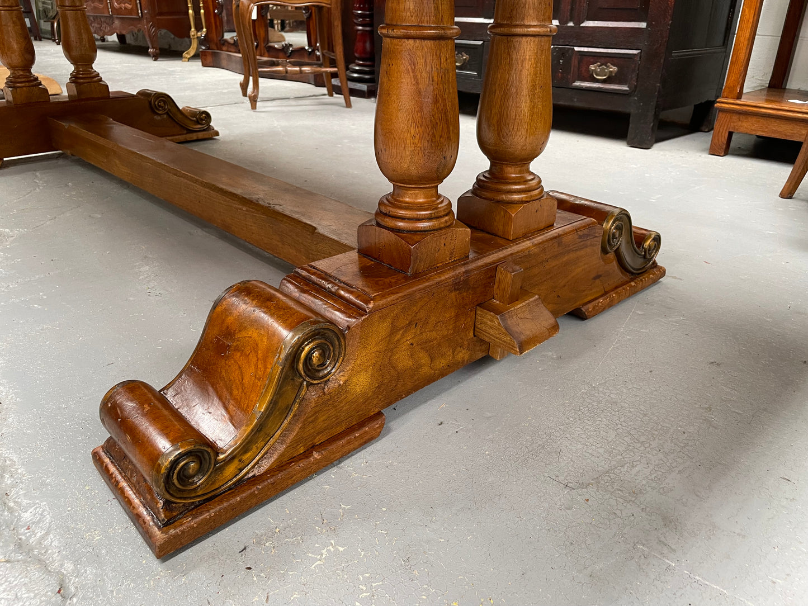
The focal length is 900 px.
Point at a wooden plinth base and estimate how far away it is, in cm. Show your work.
Pixel: (232, 497)
Opposite edges: (128, 514), (381, 431)
Apparent size = √((381 − 128)² + (514 − 431)²) = 266 px
Actual size ≈ 27.5 cm
Depth = focal length × actual size / apparent size = 900 × 27.5 / 266 = 93.0 cm
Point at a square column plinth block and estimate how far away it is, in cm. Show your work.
Pixel: (414, 246)
Opposite edges: (359, 246), (469, 246)
Apparent size = 469 − 359 = 110 px
Actual size ≈ 13.1 cm
Depth = focal length × actual size / apparent size = 900 × 13.1 / 110 = 107.2 cm
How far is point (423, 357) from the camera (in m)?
1.08
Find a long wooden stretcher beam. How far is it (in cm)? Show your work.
Pixel: (217, 190)
Opposite edges: (50, 122), (355, 246)
Apparent size = √((355 − 50)² + (246 − 122)²) = 329 px
Actual size ≈ 56.1 cm
Depth = focal length × actual size / apparent size = 900 × 56.1 / 329 = 153.5 cm
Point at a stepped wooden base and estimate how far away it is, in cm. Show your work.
Pixel: (377, 350)
Opposite edges: (110, 483), (651, 232)
Apparent size = √((651 − 110)² + (483 − 232)²) = 596 px
Actual size ≈ 69.4 cm
Depth = focal length × actual size / apparent size = 900 × 69.4 / 596 = 104.8 cm
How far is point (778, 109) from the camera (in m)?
2.13
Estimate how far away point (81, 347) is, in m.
1.22
